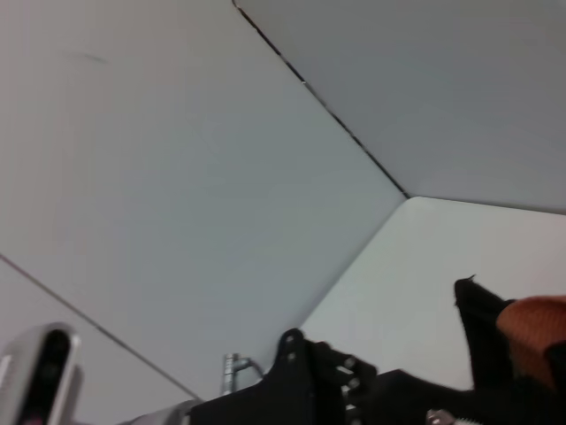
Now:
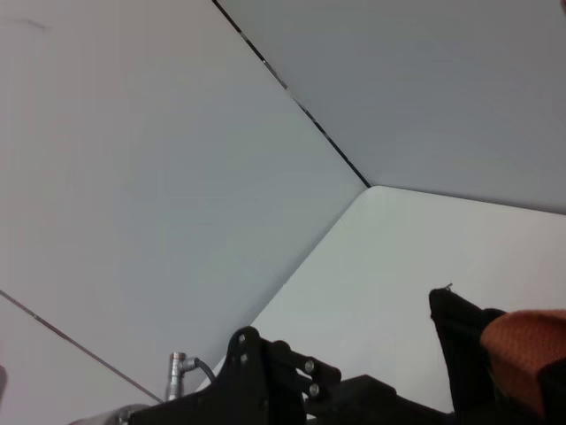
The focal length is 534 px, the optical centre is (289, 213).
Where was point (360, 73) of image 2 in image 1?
[395, 89]
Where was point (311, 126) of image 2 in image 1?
[350, 140]
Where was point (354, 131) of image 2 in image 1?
[391, 144]
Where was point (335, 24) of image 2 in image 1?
[369, 44]
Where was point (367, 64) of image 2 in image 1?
[401, 80]
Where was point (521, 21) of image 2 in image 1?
[544, 36]
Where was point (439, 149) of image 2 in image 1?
[475, 158]
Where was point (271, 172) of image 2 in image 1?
[312, 186]
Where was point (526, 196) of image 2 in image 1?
[563, 202]
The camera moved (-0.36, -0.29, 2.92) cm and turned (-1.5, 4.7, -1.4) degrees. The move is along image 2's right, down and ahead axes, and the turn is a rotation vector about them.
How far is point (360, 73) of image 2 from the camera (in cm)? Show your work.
Match in image 1: (395, 89)
Lens distortion: small
Corrected for the turn = (395, 89) rotated by (1.5, -4.7, 1.4) degrees = (354, 78)
Disparity in x = 354 - 360 = -6 px, too small to triangulate
Depth ~ 56.4 cm
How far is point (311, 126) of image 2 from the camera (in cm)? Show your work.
Match in image 1: (350, 140)
Lens distortion: small
Corrected for the turn = (350, 140) rotated by (1.5, -4.7, 1.4) degrees = (308, 127)
Disparity in x = 308 - 311 = -3 px, too small to triangulate
Depth ~ 74.5 cm
